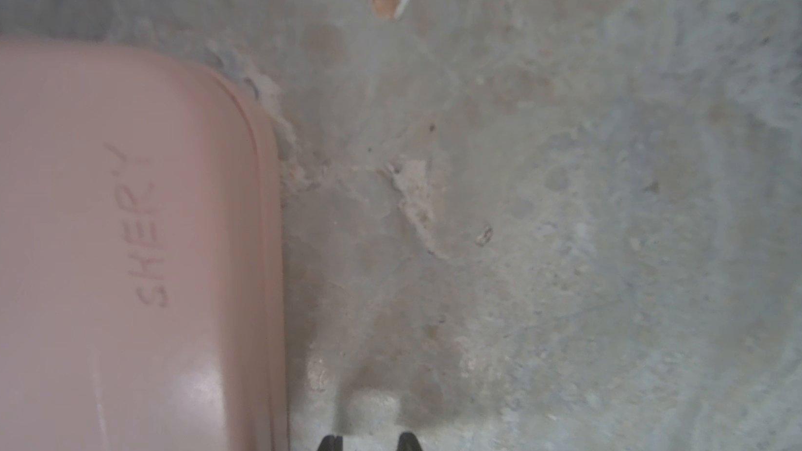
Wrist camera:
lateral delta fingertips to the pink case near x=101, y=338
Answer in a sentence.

With respect to the gripper tips, the lateral displacement of the pink case near x=101, y=338 is 5.4 cm to the left.

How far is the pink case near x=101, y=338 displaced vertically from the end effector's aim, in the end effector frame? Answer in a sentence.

Viewed through the wrist-mounted camera, the pink case near x=101, y=338 is displaced vertically from the gripper's boresight by 4.6 cm up.

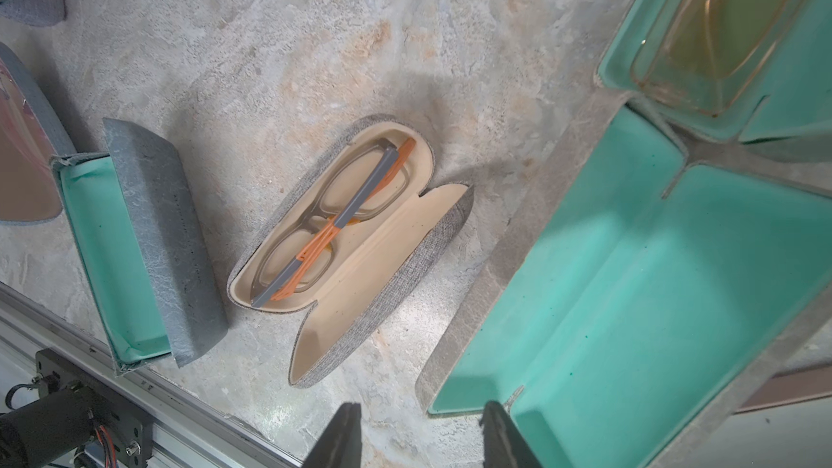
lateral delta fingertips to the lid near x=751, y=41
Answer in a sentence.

With respect to the gripper tips, the lateral displacement of the lid near x=751, y=41 is 13.3 cm to the right.

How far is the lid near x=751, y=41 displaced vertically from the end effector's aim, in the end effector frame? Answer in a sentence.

Viewed through the wrist-mounted camera, the lid near x=751, y=41 is displaced vertically from the gripper's boresight by 9.2 cm up.

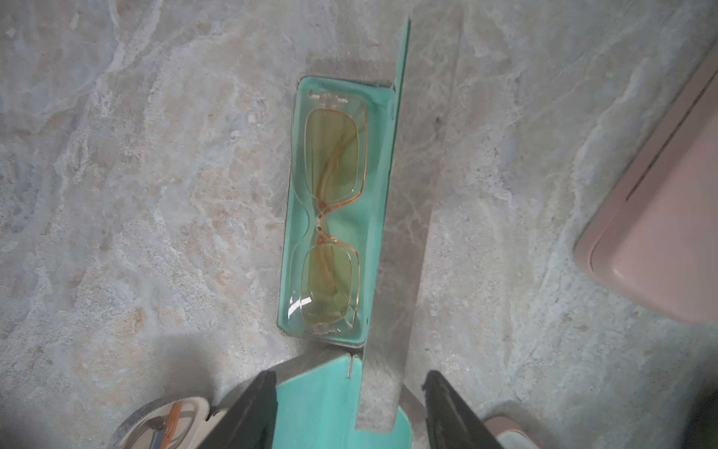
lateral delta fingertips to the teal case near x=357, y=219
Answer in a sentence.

With respect to the gripper tips, the lateral displacement of the teal case near x=357, y=219 is 0.4 cm to the right.

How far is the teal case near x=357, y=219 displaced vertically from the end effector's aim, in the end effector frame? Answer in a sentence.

Viewed through the wrist-mounted camera, the teal case near x=357, y=219 is displaced vertically from the gripper's boresight by 2.4 cm up.

